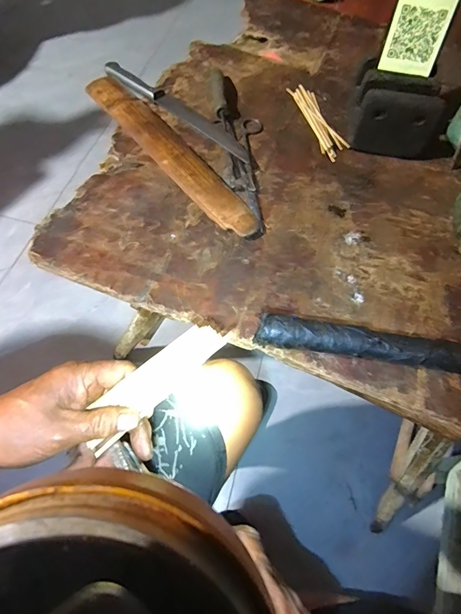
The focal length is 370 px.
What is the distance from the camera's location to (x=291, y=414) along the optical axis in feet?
3.195

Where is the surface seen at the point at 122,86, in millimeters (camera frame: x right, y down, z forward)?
(-159, -324, 543)

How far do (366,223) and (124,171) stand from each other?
32.6 centimetres

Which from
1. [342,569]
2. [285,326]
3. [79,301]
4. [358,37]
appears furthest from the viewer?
[79,301]

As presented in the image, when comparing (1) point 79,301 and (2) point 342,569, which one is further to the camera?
(1) point 79,301

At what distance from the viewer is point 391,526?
84.9 centimetres

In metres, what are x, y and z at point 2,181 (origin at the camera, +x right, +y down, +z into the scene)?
(-0.820, -0.454, 1.331)

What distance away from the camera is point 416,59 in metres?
0.501

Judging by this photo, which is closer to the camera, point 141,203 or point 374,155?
point 141,203

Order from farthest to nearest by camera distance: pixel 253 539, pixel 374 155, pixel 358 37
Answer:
pixel 358 37, pixel 374 155, pixel 253 539

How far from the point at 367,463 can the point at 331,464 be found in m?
0.086

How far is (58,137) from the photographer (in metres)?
1.402

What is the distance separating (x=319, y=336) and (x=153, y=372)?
162 mm

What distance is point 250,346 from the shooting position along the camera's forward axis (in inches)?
15.28

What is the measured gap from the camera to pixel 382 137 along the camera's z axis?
51.5 cm

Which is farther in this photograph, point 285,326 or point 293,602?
point 285,326

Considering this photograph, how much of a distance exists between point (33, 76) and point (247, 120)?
1.523 metres

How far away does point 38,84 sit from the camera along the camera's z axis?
1.565 metres

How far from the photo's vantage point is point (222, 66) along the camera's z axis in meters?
0.606

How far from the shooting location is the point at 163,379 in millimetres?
328

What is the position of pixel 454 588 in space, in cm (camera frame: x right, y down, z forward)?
(35.5, 44.7, 58.5)

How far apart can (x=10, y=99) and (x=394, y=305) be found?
179.2 cm

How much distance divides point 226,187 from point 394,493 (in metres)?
0.646
